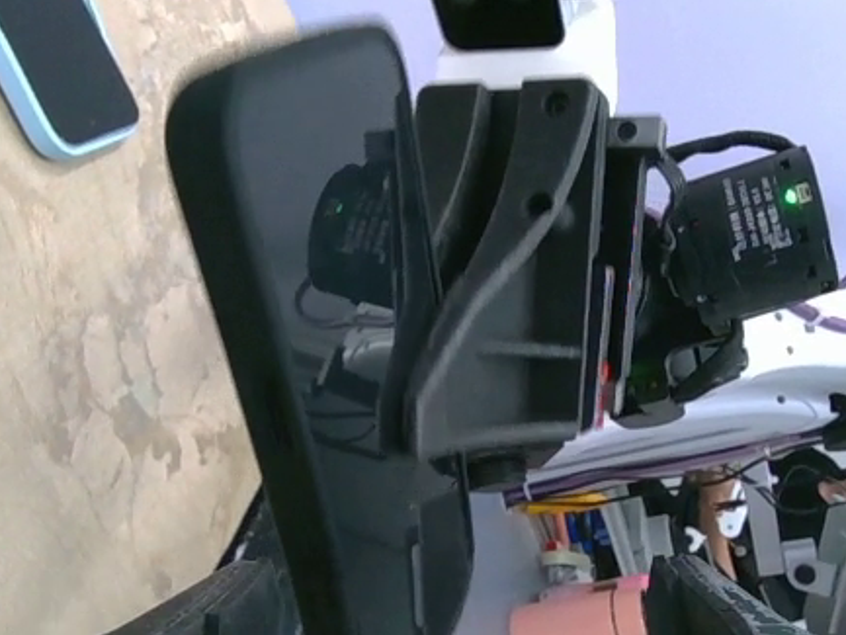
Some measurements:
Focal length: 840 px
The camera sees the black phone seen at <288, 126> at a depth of 128 millimetres.
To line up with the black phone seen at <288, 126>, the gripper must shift left.
